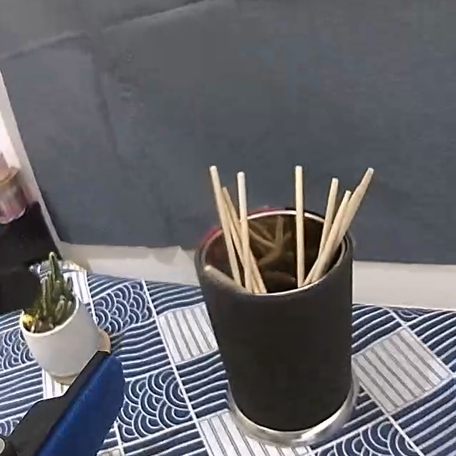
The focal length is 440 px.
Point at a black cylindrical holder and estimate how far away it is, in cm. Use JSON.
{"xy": [283, 345], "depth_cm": 27.8}
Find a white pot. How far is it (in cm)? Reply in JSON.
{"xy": [64, 348], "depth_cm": 38.1}
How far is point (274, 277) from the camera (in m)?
0.344
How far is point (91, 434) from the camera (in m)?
0.092
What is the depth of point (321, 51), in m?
0.389
